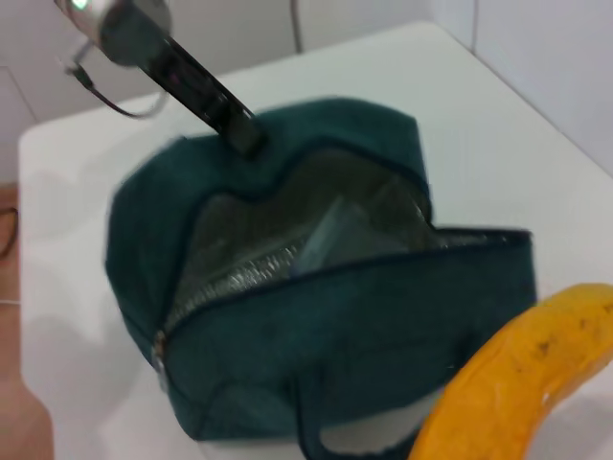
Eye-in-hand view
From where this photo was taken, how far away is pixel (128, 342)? about 529 millimetres
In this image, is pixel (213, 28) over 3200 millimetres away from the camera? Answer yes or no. no
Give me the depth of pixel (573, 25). about 559 millimetres
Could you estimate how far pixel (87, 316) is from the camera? about 552 millimetres
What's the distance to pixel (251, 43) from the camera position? about 1503 millimetres
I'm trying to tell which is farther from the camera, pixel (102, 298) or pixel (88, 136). pixel (88, 136)
